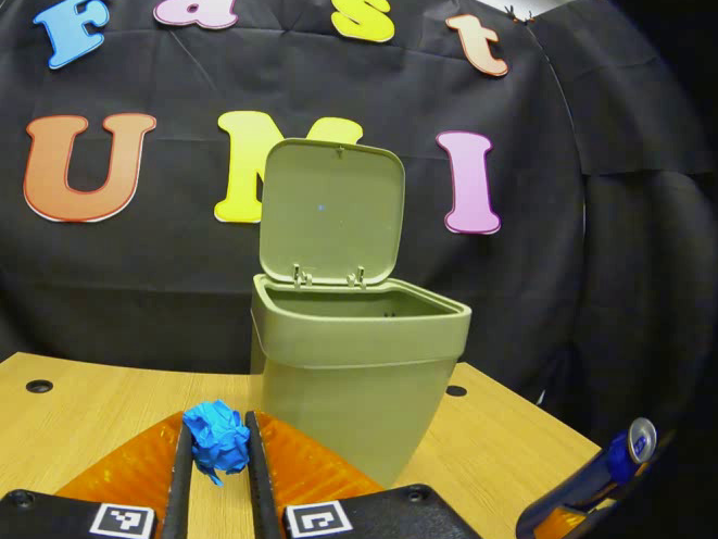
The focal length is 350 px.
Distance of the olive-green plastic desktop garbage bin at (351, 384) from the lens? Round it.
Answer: Roughly 24 cm
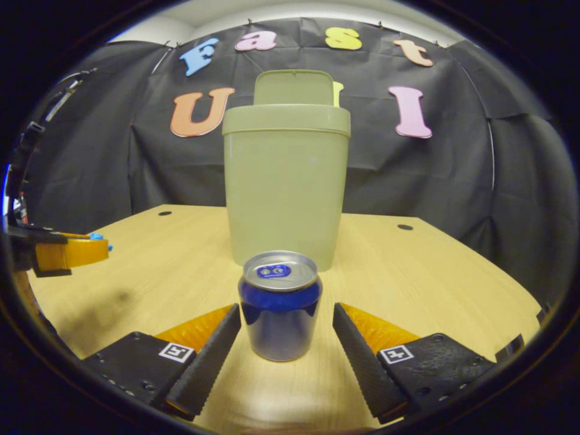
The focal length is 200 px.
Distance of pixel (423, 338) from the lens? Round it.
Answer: Roughly 6 cm
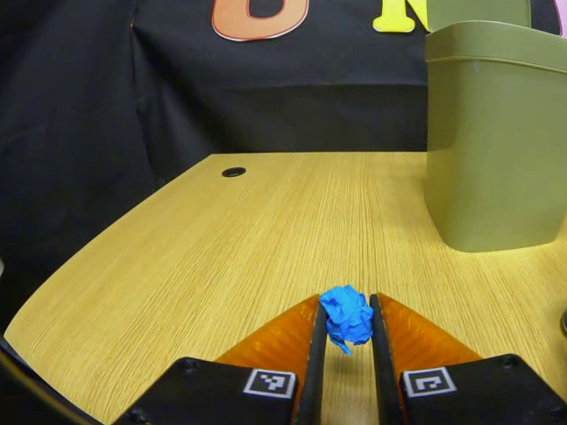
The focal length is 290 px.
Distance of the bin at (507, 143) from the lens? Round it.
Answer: Roughly 18 cm
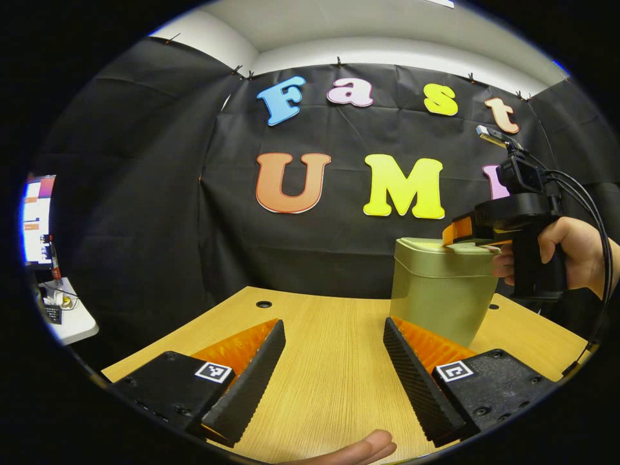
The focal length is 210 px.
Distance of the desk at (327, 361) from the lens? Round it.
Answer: Roughly 33 cm
